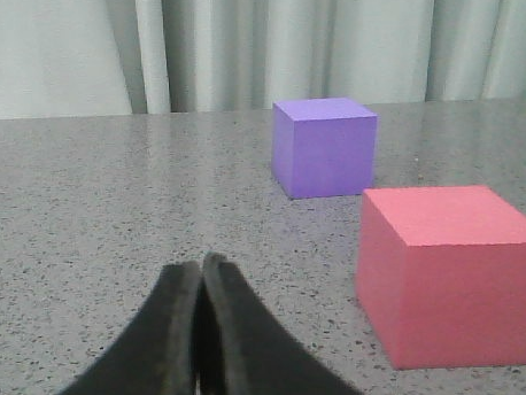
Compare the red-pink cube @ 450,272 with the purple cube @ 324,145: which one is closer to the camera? The red-pink cube
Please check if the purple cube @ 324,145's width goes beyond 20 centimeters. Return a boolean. False
